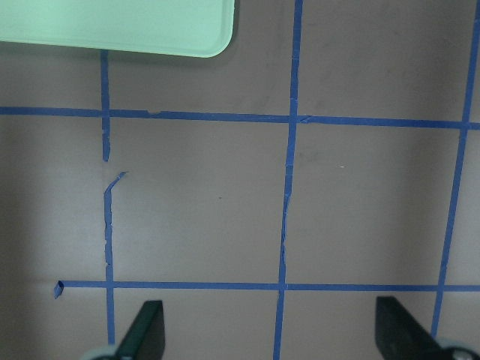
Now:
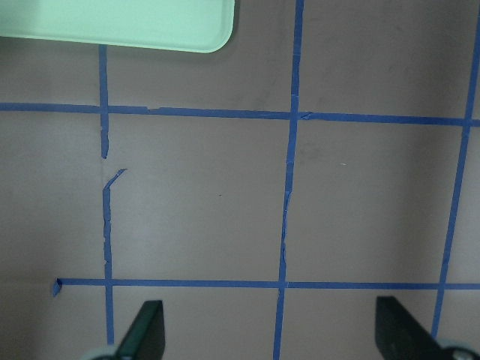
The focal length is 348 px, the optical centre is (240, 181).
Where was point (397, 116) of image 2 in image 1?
[395, 119]
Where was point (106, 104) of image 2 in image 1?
[107, 108]
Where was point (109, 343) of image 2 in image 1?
[109, 343]
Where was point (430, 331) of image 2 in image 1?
[430, 331]
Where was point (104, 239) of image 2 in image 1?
[105, 242]
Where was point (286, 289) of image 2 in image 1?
[286, 291]
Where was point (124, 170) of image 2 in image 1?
[125, 173]
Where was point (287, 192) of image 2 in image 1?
[286, 194]
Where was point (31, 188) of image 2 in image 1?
[33, 191]
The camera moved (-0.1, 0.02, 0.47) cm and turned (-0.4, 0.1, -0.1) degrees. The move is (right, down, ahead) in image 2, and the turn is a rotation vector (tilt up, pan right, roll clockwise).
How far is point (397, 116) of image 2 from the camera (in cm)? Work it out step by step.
Same point in image 1: (395, 119)
Lens distortion: small
Without the rotation = (395, 119) rotated by (0.4, -0.1, 0.1) degrees = (395, 117)
Disparity in x = 395 - 397 = -2 px, too small to triangulate
Estimated depth ~ 45.9 cm
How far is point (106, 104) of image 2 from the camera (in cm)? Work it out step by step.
Same point in image 1: (107, 108)
Lens distortion: small
Without the rotation = (107, 108) rotated by (0.4, -0.1, 0.1) degrees = (106, 105)
Disparity in y = 105 - 104 = 1 px, too small to triangulate
Estimated depth ~ 44.2 cm
